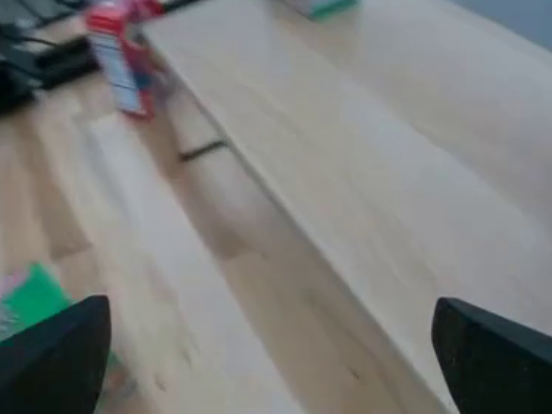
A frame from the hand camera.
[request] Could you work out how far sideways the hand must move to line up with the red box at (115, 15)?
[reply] Maybe 126 mm left.
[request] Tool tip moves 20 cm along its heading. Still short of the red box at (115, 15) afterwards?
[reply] Yes.
